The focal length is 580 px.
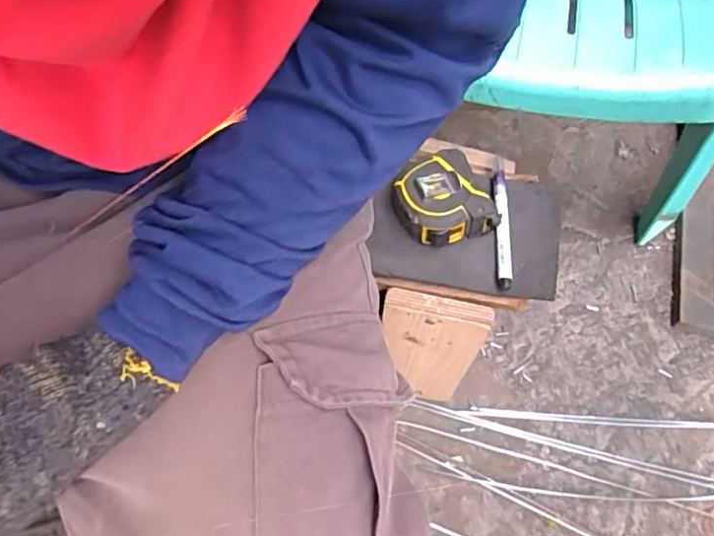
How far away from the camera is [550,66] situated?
0.552m

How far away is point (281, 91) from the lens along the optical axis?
0.271 metres

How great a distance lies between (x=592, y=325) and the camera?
78.4cm

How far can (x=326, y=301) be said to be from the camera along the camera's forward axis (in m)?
0.314

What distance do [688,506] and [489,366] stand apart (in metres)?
0.281

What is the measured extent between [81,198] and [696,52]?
541 millimetres

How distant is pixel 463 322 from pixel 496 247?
0.072m

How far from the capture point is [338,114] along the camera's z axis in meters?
0.264

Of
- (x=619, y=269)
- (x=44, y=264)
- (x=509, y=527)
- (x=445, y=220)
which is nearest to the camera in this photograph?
(x=44, y=264)

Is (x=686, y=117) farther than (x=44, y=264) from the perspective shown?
Yes

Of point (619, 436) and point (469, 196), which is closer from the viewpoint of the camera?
point (469, 196)

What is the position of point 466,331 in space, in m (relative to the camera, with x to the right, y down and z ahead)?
(0.099, 0.056, 0.519)

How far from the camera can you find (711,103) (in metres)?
0.520

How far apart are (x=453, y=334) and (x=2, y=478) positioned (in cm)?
36.6

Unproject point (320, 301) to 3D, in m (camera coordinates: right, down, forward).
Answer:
(-0.018, 0.017, 0.313)

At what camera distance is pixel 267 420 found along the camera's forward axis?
0.265 m

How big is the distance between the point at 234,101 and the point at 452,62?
0.333ft

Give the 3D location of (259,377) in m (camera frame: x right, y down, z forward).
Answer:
(-0.044, 0.050, 0.279)

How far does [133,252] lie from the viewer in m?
0.295

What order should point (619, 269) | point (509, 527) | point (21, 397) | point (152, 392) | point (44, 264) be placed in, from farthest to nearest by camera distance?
point (619, 269) → point (509, 527) → point (44, 264) → point (152, 392) → point (21, 397)

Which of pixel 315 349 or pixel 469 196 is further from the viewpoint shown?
pixel 469 196

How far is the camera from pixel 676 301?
781 mm

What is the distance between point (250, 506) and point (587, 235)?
2.406 feet
